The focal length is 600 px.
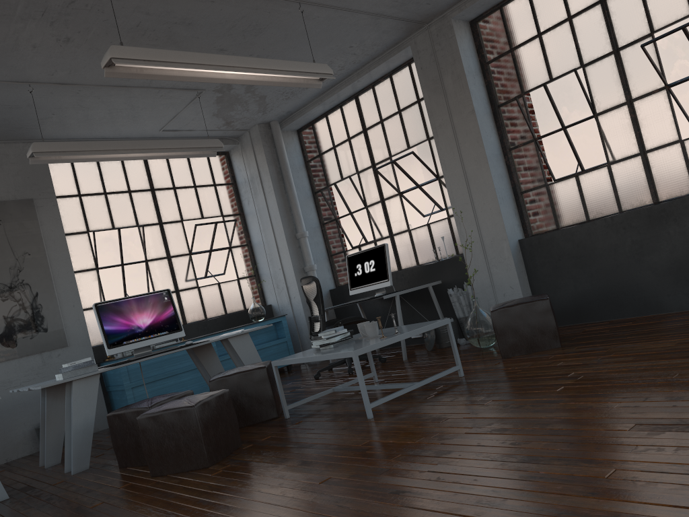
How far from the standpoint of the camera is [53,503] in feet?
12.0

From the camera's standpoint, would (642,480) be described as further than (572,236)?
No

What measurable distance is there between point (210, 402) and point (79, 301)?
3580 millimetres

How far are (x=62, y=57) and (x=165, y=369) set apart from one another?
11.0 feet

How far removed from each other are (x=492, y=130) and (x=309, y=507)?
14.9 feet

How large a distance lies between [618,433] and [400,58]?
516 cm

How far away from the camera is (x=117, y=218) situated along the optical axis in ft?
24.1

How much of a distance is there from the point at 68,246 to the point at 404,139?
13.5 feet

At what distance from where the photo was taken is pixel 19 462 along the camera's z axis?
18.5ft

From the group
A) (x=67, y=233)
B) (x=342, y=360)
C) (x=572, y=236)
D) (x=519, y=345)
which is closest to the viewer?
(x=519, y=345)

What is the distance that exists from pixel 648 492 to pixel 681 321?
10.1 ft

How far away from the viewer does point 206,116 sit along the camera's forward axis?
23.4 ft

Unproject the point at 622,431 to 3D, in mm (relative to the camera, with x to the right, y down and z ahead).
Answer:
(1132, 639, 2433)

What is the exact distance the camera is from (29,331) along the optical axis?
620 cm

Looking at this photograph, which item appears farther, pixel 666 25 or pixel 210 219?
pixel 210 219

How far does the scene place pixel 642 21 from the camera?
4895 mm

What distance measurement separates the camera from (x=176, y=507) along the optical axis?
9.62ft

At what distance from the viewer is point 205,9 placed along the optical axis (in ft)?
15.5

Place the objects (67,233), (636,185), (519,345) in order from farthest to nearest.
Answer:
(67,233) > (636,185) > (519,345)

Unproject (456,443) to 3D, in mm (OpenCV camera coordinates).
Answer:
(532, 798, 2832)

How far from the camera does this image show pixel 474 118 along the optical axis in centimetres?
585

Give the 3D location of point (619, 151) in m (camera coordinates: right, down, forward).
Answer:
(2.40, -1.08, 5.20)

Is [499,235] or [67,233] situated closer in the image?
[499,235]
